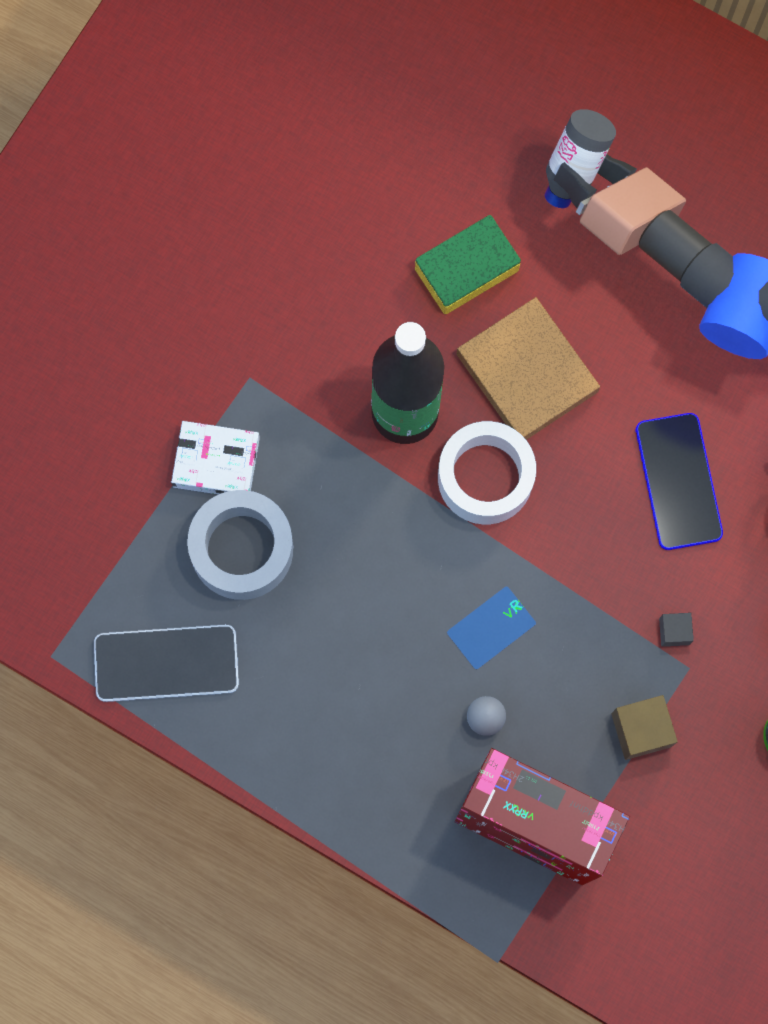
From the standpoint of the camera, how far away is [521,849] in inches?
94.13

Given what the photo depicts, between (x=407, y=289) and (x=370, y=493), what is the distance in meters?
0.243

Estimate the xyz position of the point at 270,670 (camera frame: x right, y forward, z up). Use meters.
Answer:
(-0.125, 2.499, -0.175)

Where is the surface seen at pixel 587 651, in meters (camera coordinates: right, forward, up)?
(0.225, 2.506, -0.154)

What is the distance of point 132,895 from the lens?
3.191 metres

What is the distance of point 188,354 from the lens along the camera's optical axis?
101.29 inches

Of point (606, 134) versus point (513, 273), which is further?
point (513, 273)

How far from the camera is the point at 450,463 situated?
250.0 centimetres

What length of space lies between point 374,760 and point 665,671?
336mm

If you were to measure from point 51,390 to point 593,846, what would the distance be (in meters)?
0.812

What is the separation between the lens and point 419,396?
236.6 centimetres

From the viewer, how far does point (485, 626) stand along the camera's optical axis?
251.0 centimetres

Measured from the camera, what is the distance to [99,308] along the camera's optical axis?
101.69 inches

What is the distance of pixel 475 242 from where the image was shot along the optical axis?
256.5 centimetres

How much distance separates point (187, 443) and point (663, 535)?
54.1 centimetres

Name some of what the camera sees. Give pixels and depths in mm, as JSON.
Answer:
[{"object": "box", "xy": [542, 818], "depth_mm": 2257}]

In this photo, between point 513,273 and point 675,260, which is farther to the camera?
point 513,273
